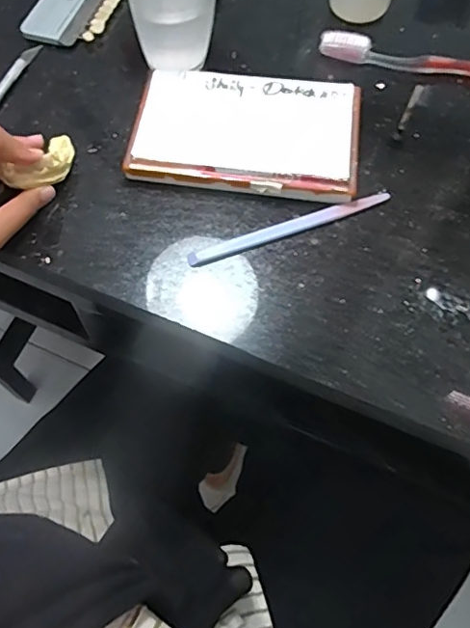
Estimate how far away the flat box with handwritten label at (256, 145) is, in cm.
38.7
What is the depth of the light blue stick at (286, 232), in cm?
35.8
